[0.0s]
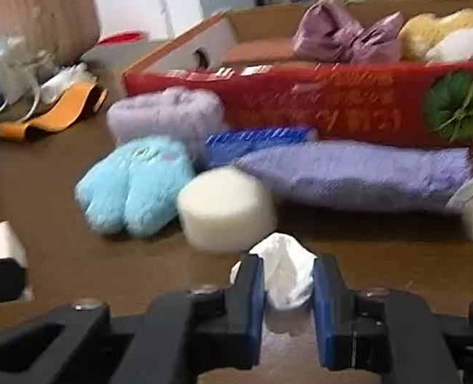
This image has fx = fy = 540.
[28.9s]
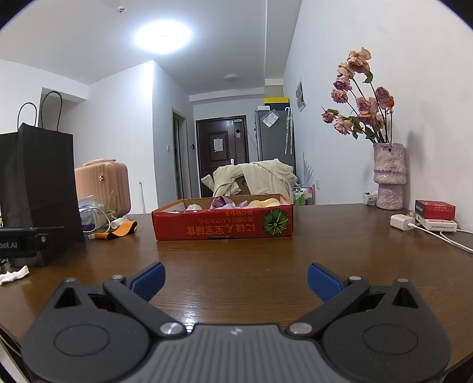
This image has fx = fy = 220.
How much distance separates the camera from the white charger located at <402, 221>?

Roughly 42.0 cm.

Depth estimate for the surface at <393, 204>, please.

63.7 cm or so.

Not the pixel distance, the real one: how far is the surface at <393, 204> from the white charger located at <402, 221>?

That's roughly 27.2 cm.

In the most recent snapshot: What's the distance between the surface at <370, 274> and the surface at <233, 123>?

I'd say 493.4 cm.

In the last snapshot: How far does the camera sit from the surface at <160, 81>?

Roughly 283.8 cm.

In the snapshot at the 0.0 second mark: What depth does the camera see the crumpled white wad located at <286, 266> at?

Looks like 13.7 cm.

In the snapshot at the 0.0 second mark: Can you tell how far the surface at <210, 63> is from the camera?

58.8 cm.

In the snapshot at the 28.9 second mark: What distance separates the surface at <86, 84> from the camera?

It's about 262.1 cm away.

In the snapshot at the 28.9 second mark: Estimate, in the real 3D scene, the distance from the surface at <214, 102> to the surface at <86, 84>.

Around 286.2 cm, point to point.

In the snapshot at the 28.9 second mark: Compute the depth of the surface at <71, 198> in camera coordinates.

50.7 cm or so.

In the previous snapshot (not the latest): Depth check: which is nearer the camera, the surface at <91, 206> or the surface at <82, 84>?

Going with the surface at <91, 206>.

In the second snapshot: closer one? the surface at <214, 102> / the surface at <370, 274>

Should be the surface at <370, 274>.

